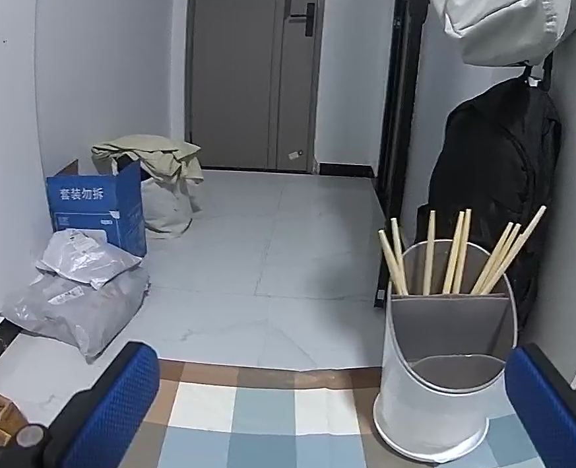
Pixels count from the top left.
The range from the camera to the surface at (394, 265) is 0.307 meters.
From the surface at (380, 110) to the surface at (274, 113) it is 0.595 meters.
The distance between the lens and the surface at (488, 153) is 0.483 meters.
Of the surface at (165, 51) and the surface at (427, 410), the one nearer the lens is the surface at (427, 410).
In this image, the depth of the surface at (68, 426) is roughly 0.070 meters.
